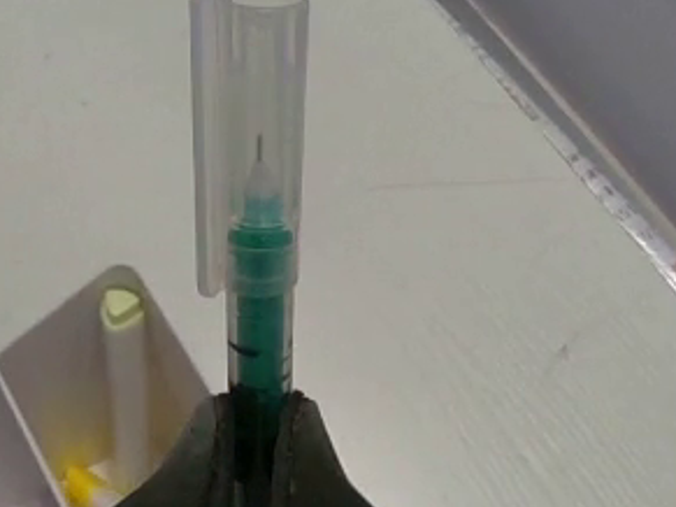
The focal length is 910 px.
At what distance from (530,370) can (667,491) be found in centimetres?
7.5

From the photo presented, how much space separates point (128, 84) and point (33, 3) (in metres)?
0.078

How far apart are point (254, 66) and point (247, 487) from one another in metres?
0.065

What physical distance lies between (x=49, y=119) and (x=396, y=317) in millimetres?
197

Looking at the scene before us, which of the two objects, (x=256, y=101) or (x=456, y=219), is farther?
(x=456, y=219)

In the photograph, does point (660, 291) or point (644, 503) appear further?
point (660, 291)

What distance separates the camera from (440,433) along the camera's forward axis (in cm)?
38.2

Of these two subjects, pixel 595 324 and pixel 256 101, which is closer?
pixel 256 101

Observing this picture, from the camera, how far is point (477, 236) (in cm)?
43.7

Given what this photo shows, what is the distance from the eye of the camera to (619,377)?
40.4 centimetres

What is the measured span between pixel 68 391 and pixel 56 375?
1.1 centimetres

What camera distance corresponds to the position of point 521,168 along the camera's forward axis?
46.0 centimetres

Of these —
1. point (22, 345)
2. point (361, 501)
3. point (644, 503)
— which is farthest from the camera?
point (644, 503)

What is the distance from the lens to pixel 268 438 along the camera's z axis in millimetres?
134

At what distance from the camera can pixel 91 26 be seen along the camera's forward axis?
48.4cm

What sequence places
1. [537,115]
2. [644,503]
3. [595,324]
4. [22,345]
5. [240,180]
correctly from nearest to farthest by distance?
[240,180], [22,345], [644,503], [595,324], [537,115]

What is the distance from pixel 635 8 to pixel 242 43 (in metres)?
0.332

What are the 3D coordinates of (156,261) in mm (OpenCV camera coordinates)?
(-83, 4, 412)

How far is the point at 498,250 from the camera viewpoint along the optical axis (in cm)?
43.4

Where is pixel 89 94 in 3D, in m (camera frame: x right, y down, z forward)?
(-0.125, -0.080, 0.460)

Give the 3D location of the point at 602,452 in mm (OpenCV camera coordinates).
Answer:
(112, 84, 384)

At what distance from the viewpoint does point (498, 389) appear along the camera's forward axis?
39.5 cm

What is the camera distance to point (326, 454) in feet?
0.388
